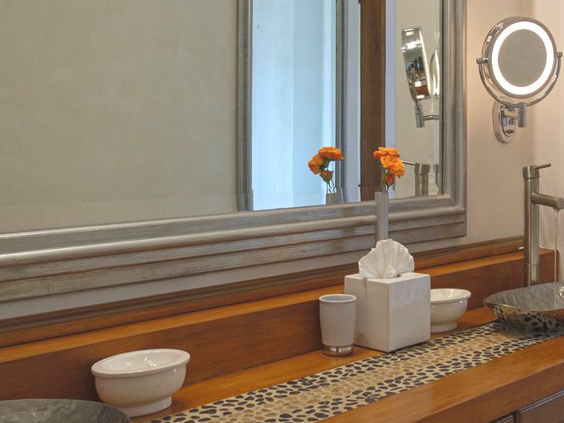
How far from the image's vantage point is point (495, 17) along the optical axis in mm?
2321

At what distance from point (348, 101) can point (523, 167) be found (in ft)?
2.17

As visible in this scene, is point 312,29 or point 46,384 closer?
point 46,384

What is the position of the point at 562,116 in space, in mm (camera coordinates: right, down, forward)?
(810, -274, 2352)

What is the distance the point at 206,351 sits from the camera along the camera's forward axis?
1586 mm

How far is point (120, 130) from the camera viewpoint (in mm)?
1579

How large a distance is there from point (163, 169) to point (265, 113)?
0.87 feet

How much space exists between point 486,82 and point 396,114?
12.7 inches

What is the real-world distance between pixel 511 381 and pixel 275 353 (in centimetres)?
48

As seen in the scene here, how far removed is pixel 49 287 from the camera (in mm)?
1474

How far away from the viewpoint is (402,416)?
130 centimetres

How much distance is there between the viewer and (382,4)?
202cm

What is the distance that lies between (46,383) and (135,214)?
35 centimetres

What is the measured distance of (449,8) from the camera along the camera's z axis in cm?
217

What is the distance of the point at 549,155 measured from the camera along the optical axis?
239 centimetres

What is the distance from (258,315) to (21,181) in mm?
503

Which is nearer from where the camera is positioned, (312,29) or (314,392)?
(314,392)

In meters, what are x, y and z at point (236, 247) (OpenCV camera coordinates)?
(-0.09, 0.07, 1.74)

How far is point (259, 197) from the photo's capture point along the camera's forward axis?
179cm

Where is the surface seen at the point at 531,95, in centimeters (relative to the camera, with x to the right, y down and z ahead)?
(68, -32, 224)

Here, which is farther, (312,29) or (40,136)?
(312,29)
